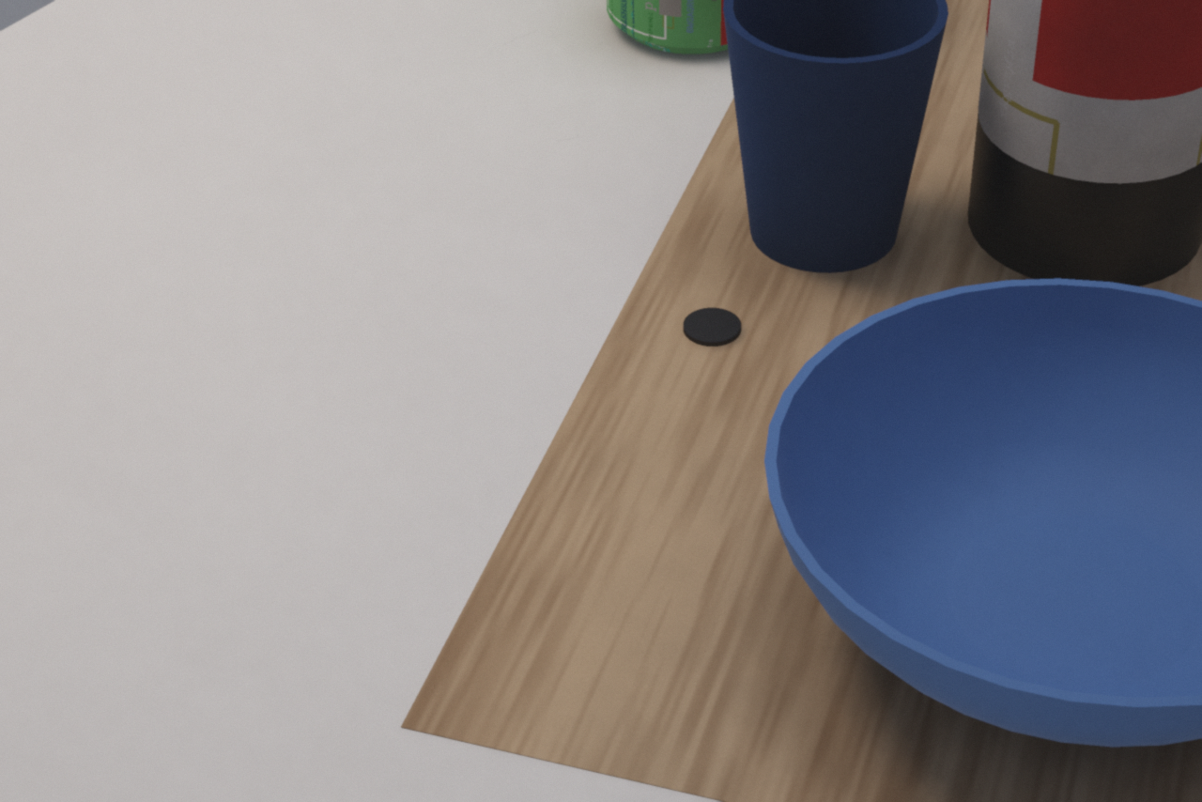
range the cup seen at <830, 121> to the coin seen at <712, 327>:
2.9 inches.
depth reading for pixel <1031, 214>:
27.4 inches.
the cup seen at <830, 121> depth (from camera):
26.3 inches.
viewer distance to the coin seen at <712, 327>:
27.1 inches.
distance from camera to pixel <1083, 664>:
22.4 inches.
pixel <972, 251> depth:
28.4 inches.
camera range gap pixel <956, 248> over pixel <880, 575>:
5.3 inches.
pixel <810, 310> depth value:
27.4 inches.
